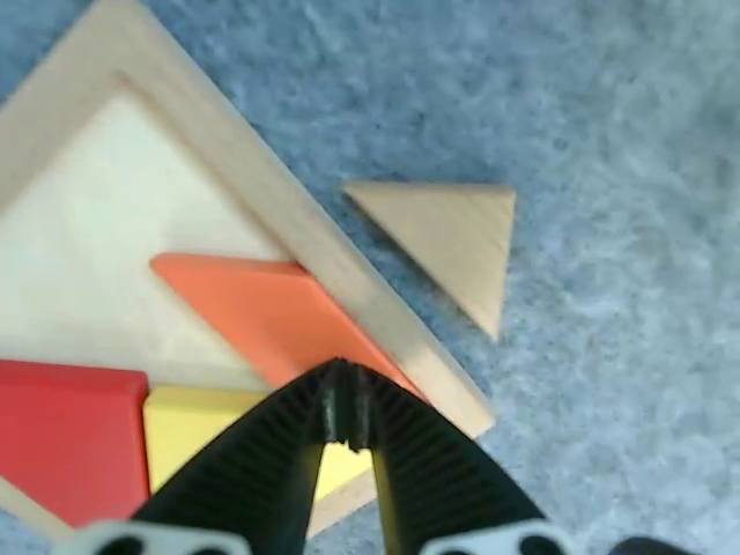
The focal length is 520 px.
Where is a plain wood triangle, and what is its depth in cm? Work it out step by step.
Pixel: (445, 236)
Edge pixels: (418, 264), (497, 186)
Span in the image = sqrt((497 - 418)^2 + (264 - 186)^2) = 111 px
Physical span ≈ 2.2 cm
Distance = focal length * physical span / span in the image = 520 * 2.2 / 111 = 10.3 cm
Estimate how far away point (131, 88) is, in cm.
10.0
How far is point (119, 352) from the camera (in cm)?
12.7
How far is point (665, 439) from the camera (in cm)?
13.5
